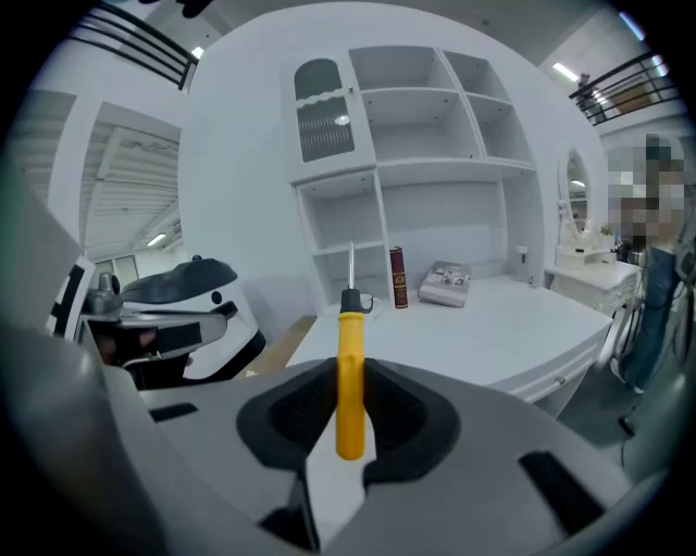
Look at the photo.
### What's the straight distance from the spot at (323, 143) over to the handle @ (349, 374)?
64.4 centimeters

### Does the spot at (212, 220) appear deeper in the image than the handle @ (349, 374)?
Yes

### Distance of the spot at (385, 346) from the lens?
40.3 centimeters

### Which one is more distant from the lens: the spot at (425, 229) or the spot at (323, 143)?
The spot at (425, 229)

